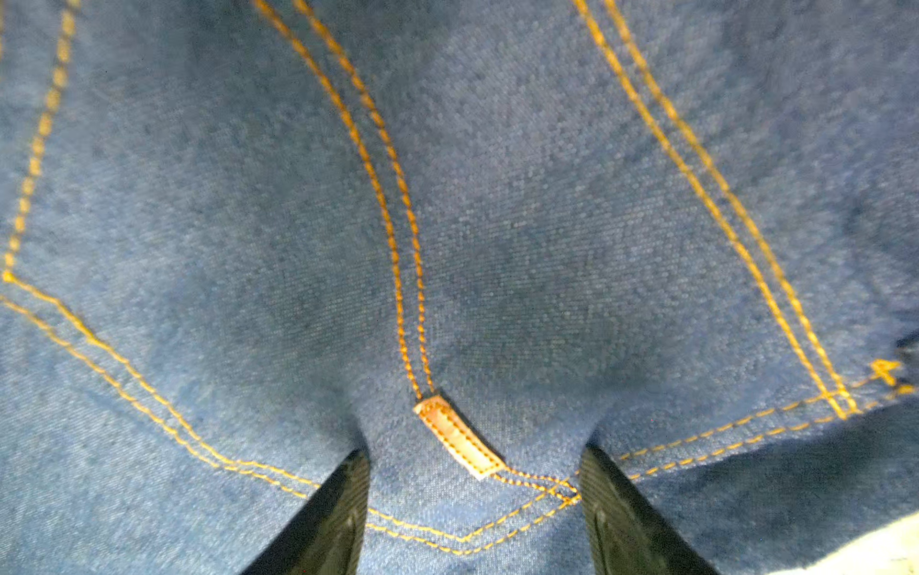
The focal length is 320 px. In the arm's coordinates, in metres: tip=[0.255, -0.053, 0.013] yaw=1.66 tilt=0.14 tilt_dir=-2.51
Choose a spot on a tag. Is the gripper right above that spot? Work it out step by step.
Tag: pixel (457, 438)
Where the gripper would land: (467, 468)
Gap right in the image ≈ -0.003 m
Gap up in the image ≈ 0.010 m
Image right, in the arm's axes = (cos(yaw), sin(yaw)) = (cos(1.66), sin(1.66)) = (-0.089, 0.996)
Image up, in the arm's axes = (-sin(yaw), cos(yaw)) = (-0.996, -0.089)
Move = gap right * image right + gap up * image up = -0.003 * (-0.089, 0.996) + 0.010 * (-0.996, -0.089) = (-0.010, -0.004) m
Goal = tip + move = (0.255, -0.053) + (-0.010, -0.004) = (0.245, -0.057) m
Distance to move = sqrt((-0.010)^2 + (-0.004)^2) = 0.011 m
Lined up (within 0.02 m)? 0.011 < 0.02, so yes
